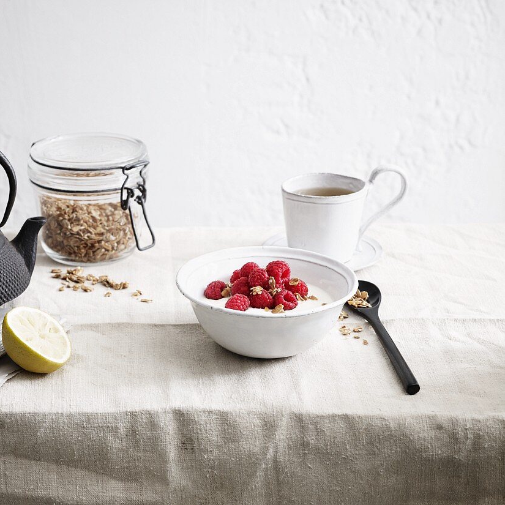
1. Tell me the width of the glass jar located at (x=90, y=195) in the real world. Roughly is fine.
~0.11 meters
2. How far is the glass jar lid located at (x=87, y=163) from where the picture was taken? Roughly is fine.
~1.00 meters
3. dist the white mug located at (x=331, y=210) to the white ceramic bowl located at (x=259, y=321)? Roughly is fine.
~0.22 meters
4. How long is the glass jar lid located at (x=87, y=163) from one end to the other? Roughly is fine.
~0.12 meters
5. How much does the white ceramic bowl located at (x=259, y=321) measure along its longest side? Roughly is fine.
~0.14 meters
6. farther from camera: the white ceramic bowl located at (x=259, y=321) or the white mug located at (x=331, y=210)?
the white mug
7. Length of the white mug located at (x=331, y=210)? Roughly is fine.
~0.13 meters
